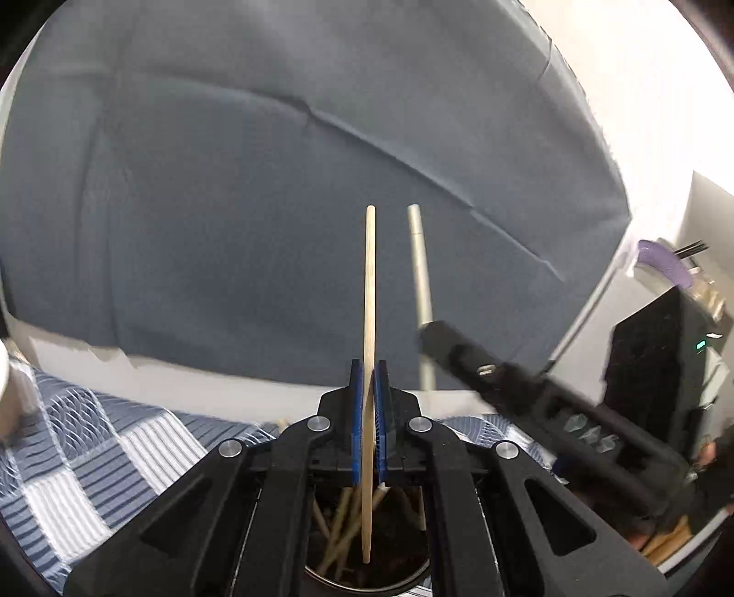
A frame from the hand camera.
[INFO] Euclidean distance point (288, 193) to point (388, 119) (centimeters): 11.4
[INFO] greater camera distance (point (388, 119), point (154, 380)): point (154, 380)
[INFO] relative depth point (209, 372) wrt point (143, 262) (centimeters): 10.1
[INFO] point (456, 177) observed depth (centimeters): 27.6
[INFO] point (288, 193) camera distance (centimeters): 23.1
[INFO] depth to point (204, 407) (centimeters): 28.2
